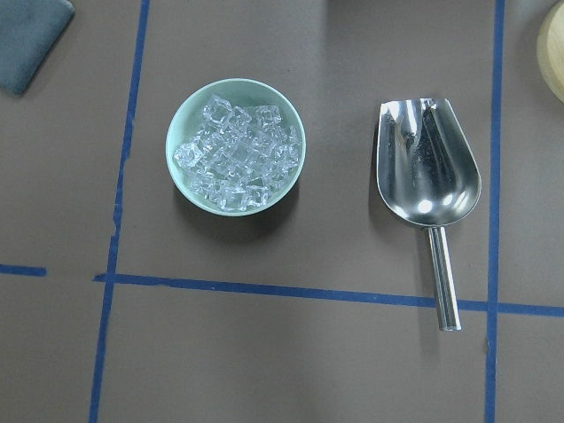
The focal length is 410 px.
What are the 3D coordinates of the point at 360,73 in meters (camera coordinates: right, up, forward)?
(0.087, 0.153, 0.453)

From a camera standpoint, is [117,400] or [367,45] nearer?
[117,400]

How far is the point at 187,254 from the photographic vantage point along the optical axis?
1.447 feet

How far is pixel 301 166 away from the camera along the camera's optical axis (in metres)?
0.387

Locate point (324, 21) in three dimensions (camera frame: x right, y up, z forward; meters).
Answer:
(0.048, 0.214, 0.462)

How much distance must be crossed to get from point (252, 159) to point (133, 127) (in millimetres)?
151

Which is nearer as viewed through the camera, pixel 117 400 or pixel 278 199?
pixel 278 199

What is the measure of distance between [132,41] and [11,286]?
0.306 meters

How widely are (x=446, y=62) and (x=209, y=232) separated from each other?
31.9 cm

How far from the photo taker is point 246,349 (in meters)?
0.427

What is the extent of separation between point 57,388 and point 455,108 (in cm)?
52.0

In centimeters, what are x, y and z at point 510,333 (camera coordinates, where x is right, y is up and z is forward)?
(23.1, -12.4, 41.4)

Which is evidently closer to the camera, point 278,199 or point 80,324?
point 278,199

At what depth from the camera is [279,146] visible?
0.411 meters

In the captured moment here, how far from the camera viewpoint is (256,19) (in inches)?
18.39

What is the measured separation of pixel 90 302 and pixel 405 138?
378 millimetres

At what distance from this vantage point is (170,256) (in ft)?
1.450

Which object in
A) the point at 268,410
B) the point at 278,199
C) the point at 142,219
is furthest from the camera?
the point at 142,219

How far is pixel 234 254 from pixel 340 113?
0.193m

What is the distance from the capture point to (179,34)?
1.543ft

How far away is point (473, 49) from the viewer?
0.449 m

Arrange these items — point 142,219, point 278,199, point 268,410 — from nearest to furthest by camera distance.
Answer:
point 278,199, point 268,410, point 142,219

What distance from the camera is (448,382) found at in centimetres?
41.2
